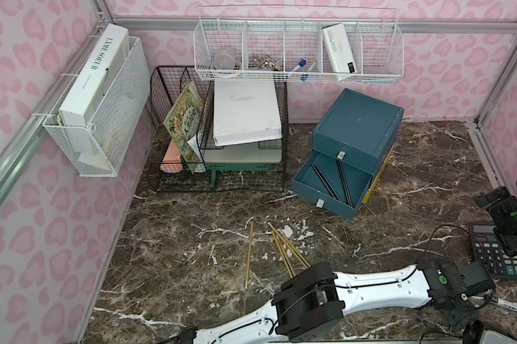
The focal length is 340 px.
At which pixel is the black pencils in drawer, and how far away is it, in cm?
(329, 188), 95.1 cm
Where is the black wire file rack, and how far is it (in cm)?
(207, 135), 94.9 cm
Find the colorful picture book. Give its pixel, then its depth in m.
(182, 122), 1.000 m
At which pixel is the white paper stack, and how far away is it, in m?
(246, 113), 0.907 m
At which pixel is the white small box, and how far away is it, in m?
(335, 36), 0.926 m
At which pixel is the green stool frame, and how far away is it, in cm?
(213, 168), 97.7 cm
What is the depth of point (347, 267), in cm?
89.0
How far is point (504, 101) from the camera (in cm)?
115.1
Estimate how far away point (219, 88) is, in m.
0.98
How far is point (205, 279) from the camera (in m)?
0.88
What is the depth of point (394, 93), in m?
1.19
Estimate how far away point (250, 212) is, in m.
1.01
